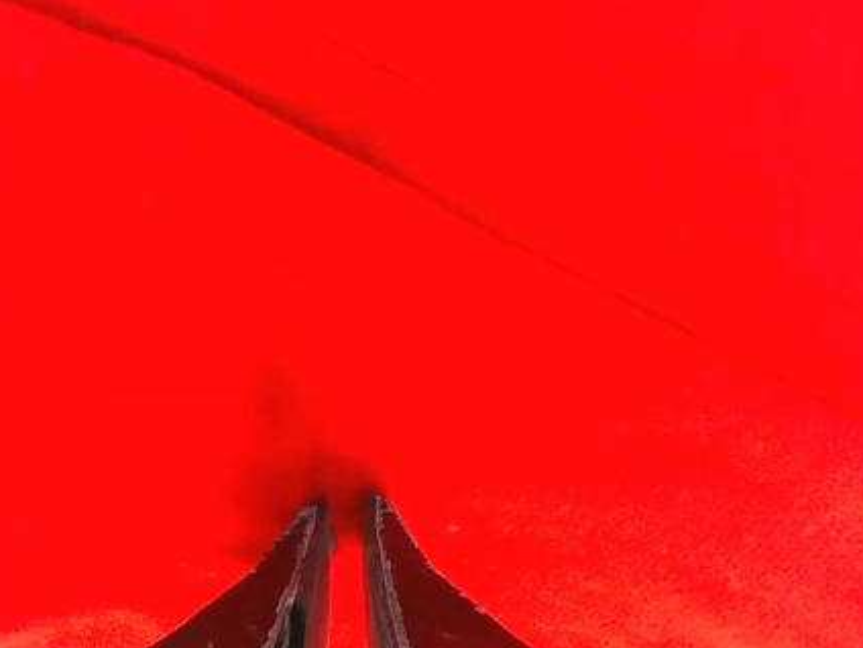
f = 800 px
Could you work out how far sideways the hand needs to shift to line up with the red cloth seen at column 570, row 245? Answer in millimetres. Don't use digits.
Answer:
right: forty millimetres
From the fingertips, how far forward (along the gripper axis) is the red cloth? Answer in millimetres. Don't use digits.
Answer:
thirty millimetres
